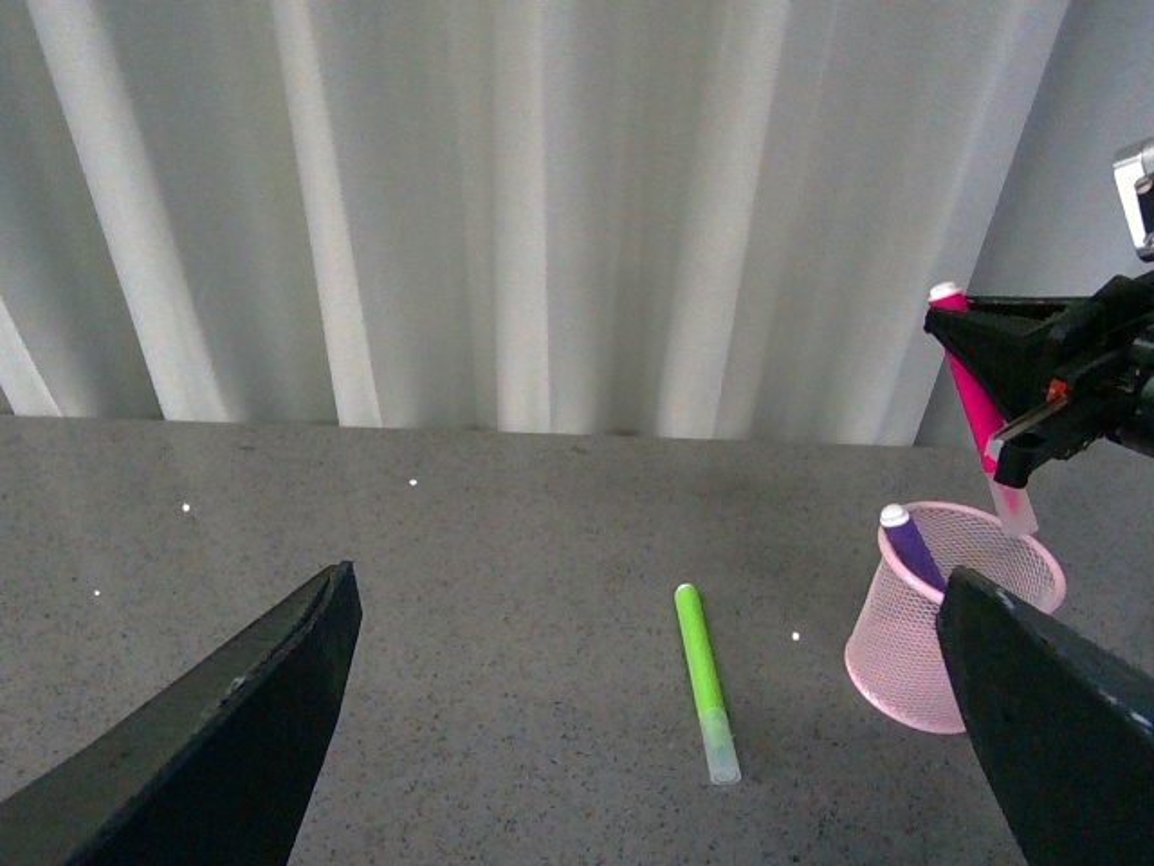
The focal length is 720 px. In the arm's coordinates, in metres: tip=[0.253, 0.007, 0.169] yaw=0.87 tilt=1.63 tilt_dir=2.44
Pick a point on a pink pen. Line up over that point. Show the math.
Pink pen: at (1012, 504)
Spot straight below the gripper: below the image
Offset right in the image ~ 0.206 m
Offset up in the image ~ 0.215 m
Image right, in the arm's axes = (cos(yaw), sin(yaw)) = (cos(0.87), sin(0.87)) = (0.645, 0.764)
Image up, in the arm's axes = (-sin(yaw), cos(yaw)) = (-0.764, 0.645)
Move = offset right * image right + offset up * image up = 0.206 * (0.645, 0.764) + 0.215 * (-0.764, 0.645) = (-0.031, 0.296) m
New position = tip + move = (0.253, 0.007) + (-0.031, 0.296) = (0.222, 0.303) m
Distance to move = sqrt((-0.031)**2 + 0.296**2) = 0.298 m
Lined up to begin with (within 0.02 m)? 0.298 >= 0.02, so no
